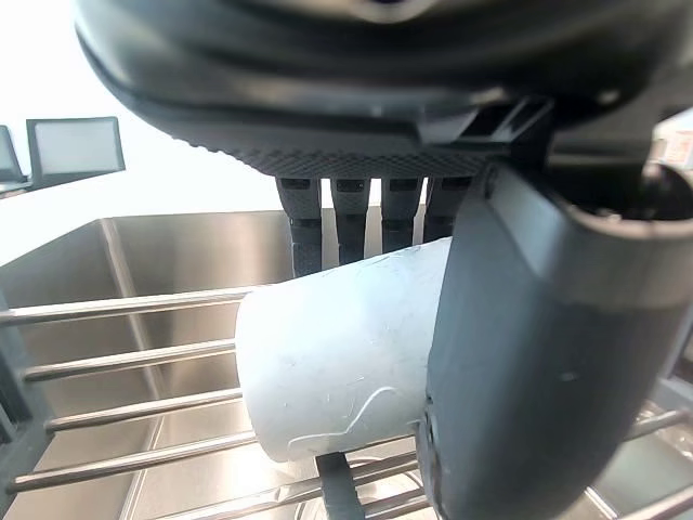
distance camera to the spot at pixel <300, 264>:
13.5 centimetres
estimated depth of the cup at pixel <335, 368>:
8.8 centimetres
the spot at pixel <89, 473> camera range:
11.6 centimetres
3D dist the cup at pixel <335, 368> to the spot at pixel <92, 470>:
10.8 centimetres
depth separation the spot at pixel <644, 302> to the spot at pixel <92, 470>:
7.2 centimetres
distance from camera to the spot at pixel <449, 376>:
6.9 centimetres
